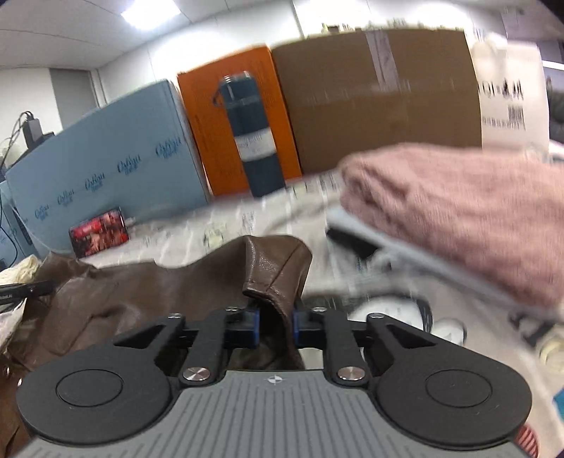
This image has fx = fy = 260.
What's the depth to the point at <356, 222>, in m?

Close to 0.237m.

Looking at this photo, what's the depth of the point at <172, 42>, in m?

The camera is 2.998m from the point at <172, 42>.

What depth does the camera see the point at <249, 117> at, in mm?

Around 411mm.

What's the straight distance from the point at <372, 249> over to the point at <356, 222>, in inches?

Approximately 1.2in.

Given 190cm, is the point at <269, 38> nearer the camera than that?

Nope.

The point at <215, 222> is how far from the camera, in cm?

It's about 42.4cm away.

